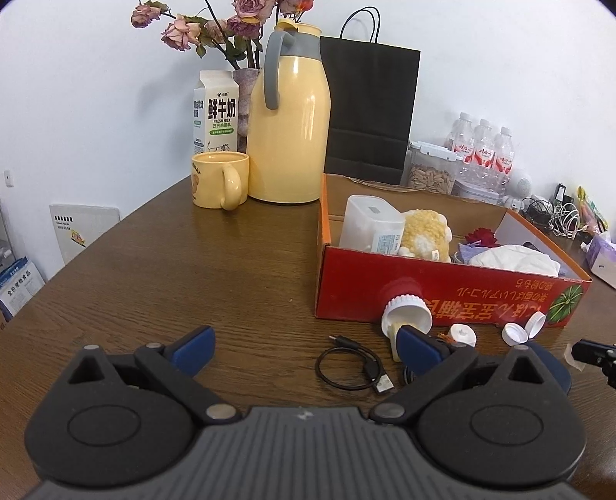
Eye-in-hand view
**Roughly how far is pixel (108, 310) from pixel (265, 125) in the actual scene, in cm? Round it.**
Approximately 35 centimeters

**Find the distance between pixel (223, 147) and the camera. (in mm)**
Approximately 525 millimeters

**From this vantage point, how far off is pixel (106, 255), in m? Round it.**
Approximately 0.30 meters

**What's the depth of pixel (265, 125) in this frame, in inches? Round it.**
Approximately 16 inches

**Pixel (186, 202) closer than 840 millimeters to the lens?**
Yes

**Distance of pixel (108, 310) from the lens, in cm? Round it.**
Approximately 22 centimeters

